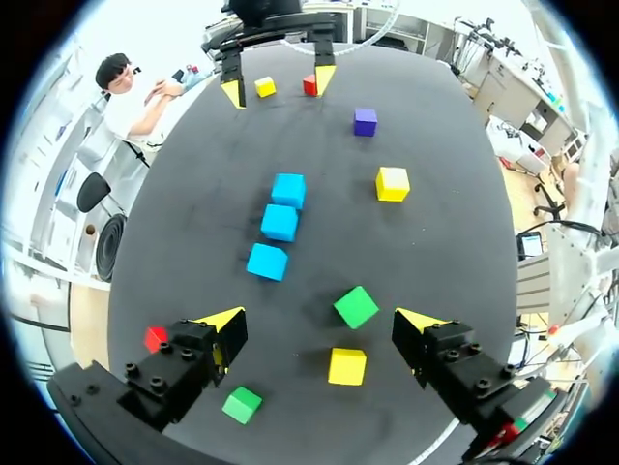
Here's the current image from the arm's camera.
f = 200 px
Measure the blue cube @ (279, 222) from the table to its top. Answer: 2.9 cm
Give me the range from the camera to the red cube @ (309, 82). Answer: 28.7 cm
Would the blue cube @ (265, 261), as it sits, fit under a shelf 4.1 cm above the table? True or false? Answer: true
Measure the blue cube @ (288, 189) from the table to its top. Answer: 3.0 cm
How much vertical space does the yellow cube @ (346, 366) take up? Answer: 3.1 cm
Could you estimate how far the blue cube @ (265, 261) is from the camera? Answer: 19.4 cm
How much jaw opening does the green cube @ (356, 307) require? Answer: 3.1 cm
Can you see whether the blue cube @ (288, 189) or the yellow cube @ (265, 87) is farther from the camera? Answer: the yellow cube
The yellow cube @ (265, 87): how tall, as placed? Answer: 3.2 cm
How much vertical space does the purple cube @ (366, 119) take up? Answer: 3.1 cm
